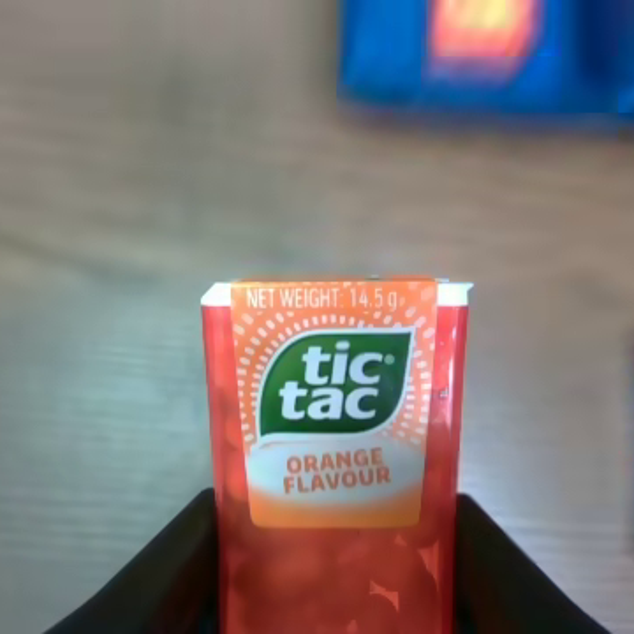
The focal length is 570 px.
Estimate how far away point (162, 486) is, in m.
0.200
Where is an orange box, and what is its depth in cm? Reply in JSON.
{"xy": [333, 351], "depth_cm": 7.9}
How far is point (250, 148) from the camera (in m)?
0.217
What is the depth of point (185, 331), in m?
0.207
